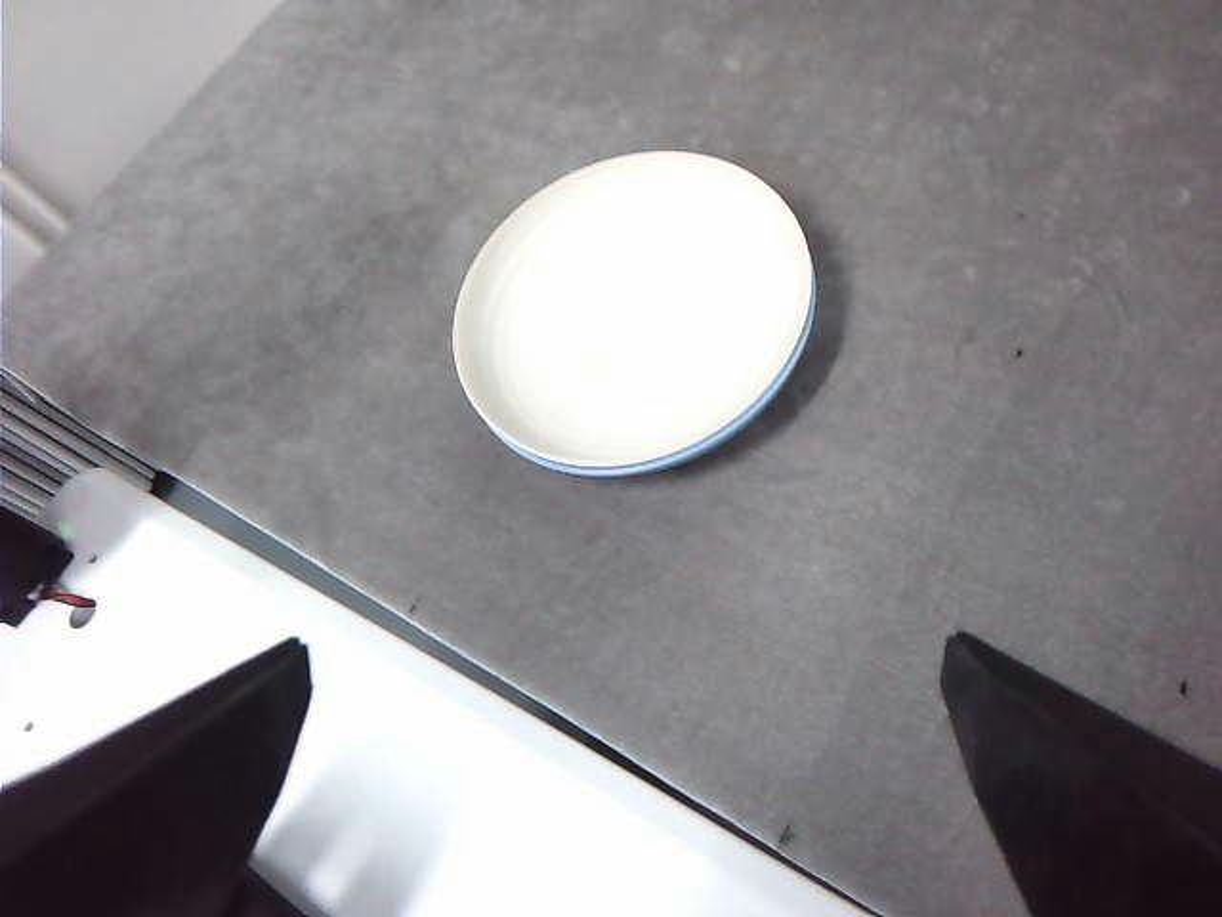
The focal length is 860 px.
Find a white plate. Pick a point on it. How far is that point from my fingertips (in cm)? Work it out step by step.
Where the fingertips would meet: at (633, 662), depth ~ 12.3 cm
White plate: at (631, 308), depth ~ 49.8 cm
Ahead = object depth - fingertip depth = 49.8 - 12.3 = 37.5 cm
Right of the fingertips ~ 0.2 cm
Down from the fingertips ~ -11.5 cm
Straight-line distance = sqrt(ahead**2 + right**2 + down**2) = sqrt(37.5**2 + 0.2**2 + (-11.5)**2) = 39.2 cm
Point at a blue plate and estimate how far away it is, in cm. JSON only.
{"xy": [764, 392], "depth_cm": 42.0}
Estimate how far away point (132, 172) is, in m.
0.768
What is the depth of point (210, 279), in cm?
65.2
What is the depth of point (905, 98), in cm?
52.3
